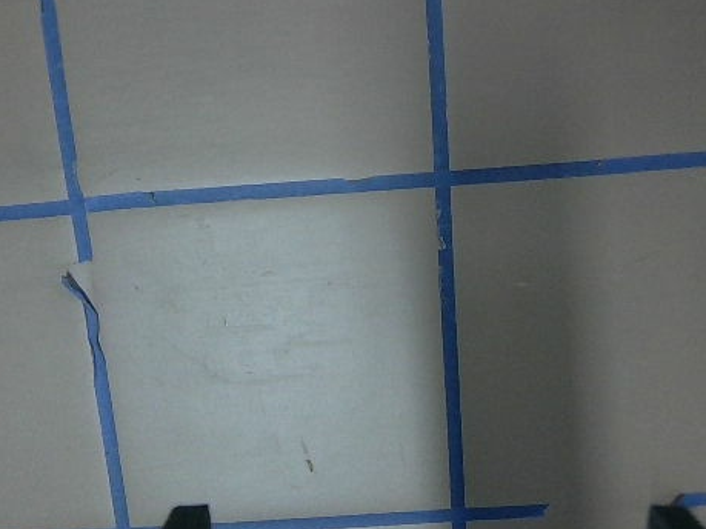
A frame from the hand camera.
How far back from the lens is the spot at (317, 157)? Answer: That's 46.6 cm.
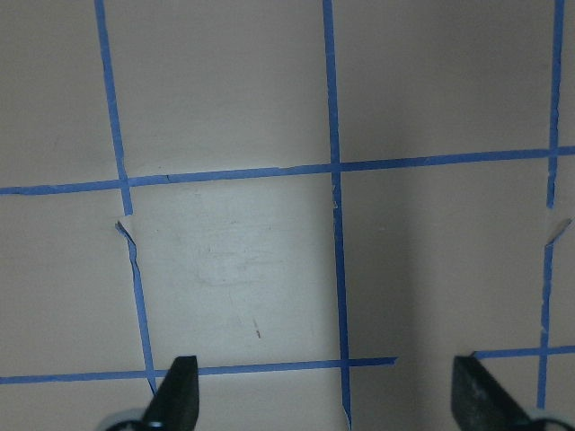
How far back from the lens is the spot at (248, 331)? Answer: That's 51.0 cm.
